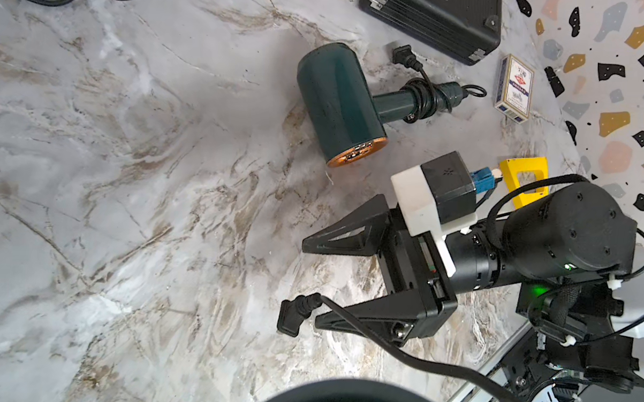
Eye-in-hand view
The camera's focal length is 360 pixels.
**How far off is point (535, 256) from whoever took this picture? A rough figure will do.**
Roughly 25 centimeters.

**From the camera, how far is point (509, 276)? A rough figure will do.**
Roughly 29 centimeters.

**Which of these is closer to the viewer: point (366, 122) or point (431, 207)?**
Point (431, 207).

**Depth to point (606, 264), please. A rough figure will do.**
Roughly 23 centimeters.

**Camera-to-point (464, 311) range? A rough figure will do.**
Roughly 48 centimeters.

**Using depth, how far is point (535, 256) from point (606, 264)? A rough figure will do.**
Roughly 5 centimeters.

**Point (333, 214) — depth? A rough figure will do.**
Roughly 43 centimeters.

